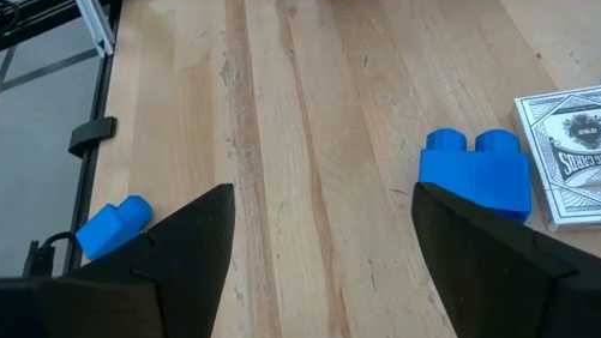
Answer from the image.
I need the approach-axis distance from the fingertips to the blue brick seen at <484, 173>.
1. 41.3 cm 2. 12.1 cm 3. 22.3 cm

2

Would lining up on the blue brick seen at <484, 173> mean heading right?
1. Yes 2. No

1

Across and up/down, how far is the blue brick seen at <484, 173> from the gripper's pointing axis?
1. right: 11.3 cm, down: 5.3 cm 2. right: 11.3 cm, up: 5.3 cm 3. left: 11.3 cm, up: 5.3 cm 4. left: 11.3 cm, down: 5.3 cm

1

